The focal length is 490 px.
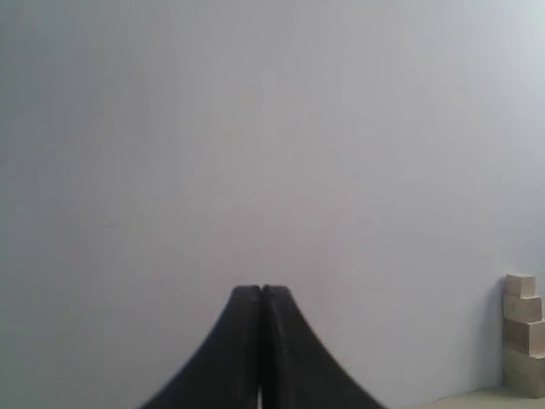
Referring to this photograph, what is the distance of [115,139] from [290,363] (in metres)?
0.641

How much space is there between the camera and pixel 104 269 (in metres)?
0.682

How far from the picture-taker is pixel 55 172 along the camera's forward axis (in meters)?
0.644

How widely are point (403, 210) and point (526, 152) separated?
0.332 meters

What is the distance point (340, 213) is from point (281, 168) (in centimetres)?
13.7

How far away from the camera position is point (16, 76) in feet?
2.017

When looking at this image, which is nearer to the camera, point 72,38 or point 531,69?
point 72,38

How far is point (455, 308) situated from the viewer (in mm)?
979

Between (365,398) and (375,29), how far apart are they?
0.854 m

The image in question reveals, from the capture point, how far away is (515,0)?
3.207 feet

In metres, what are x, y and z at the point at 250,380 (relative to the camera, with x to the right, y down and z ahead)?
(-0.004, 0.028, 0.078)

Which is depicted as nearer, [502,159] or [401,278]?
[401,278]

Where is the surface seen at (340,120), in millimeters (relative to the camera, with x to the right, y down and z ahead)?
(115, -142, 829)

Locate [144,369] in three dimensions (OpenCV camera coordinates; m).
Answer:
(-0.186, 0.240, 0.719)

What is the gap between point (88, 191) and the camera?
663 millimetres

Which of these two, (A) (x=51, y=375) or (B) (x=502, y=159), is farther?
(B) (x=502, y=159)

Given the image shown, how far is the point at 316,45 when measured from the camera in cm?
79.7

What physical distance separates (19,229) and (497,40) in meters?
0.907

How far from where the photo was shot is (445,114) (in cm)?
92.8

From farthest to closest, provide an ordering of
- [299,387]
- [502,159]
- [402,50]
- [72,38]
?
[502,159], [402,50], [72,38], [299,387]

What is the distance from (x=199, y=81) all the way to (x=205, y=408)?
0.689m

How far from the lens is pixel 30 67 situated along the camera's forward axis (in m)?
0.621

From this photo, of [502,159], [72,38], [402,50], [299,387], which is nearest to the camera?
[299,387]
